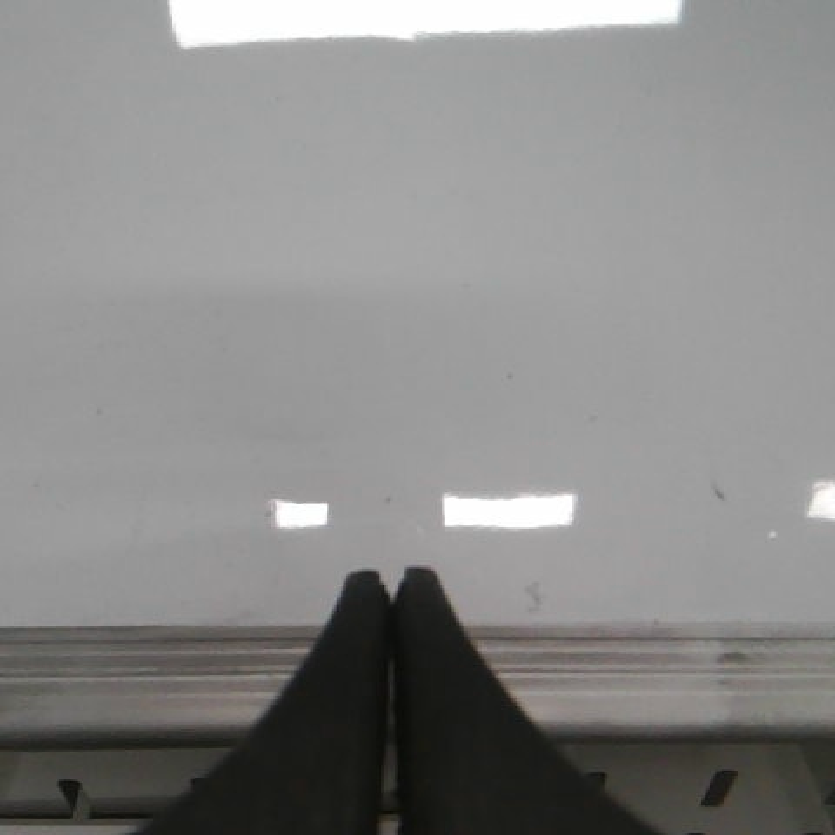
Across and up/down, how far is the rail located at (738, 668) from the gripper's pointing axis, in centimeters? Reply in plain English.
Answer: Go 6.4cm right and 3.3cm down.
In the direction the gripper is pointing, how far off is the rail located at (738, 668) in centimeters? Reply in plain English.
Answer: 3.4cm along the approach axis.
